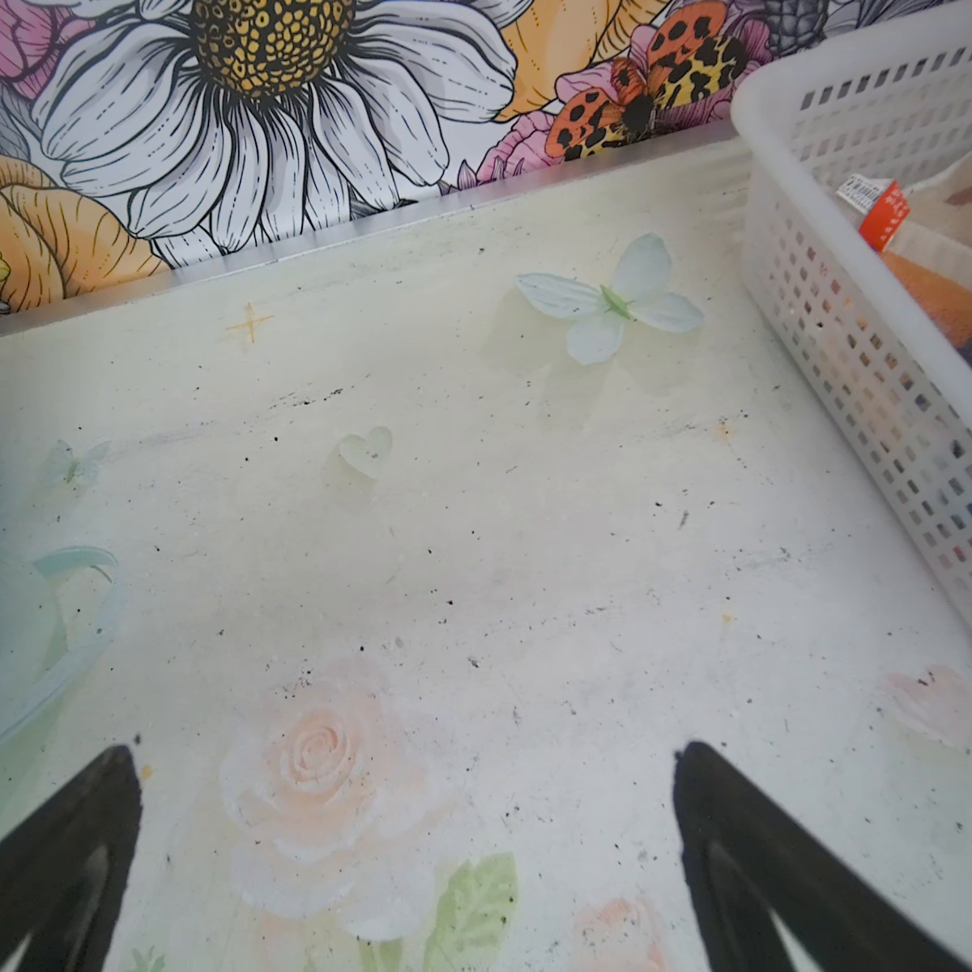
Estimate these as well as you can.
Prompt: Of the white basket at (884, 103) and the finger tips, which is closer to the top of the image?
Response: the white basket at (884, 103)

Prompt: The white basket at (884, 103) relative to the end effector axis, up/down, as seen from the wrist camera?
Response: 12.1 centimetres up

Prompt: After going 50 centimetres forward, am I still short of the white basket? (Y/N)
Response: N

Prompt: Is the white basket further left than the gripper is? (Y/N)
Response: N

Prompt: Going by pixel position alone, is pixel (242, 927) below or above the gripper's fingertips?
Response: below

